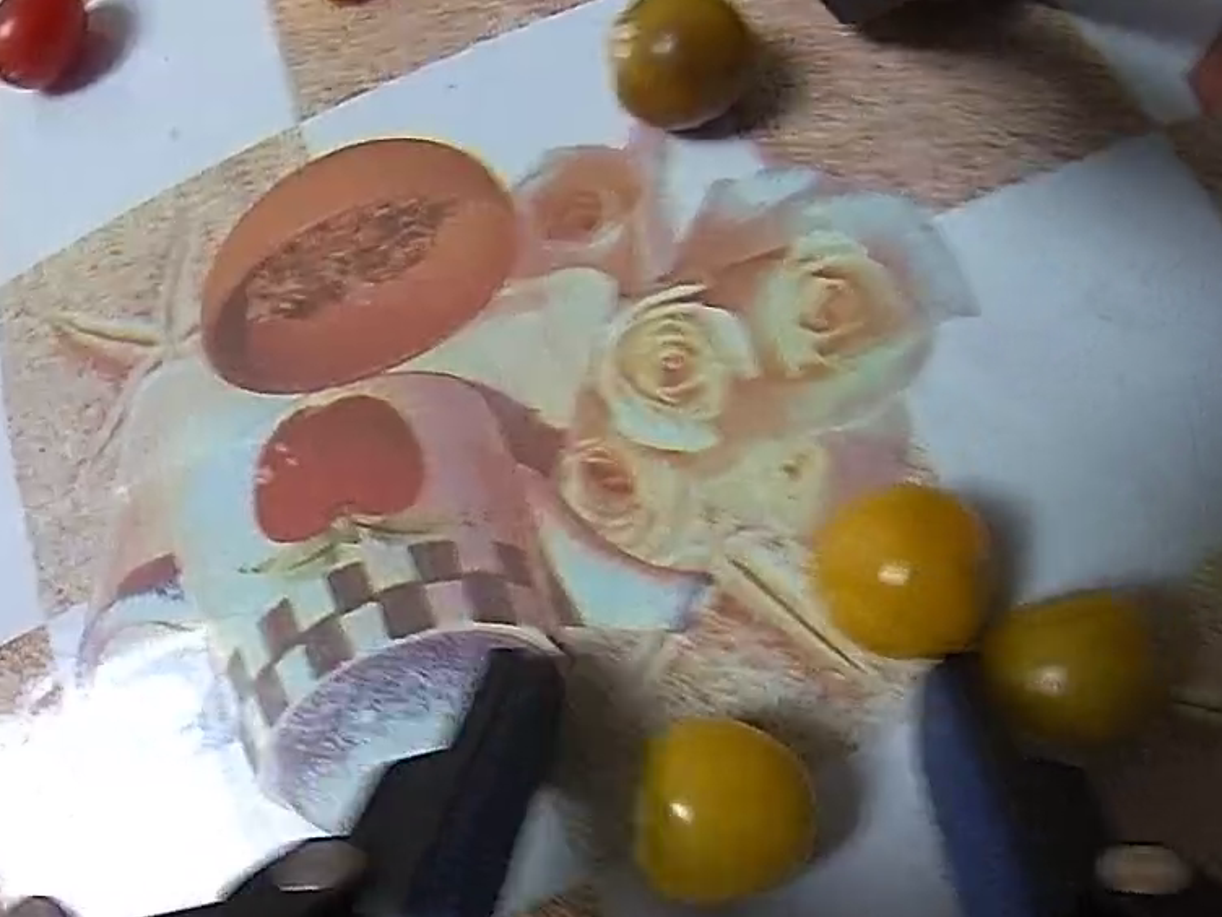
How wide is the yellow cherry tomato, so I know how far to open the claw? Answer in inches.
0.8
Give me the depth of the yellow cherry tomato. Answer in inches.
4.1
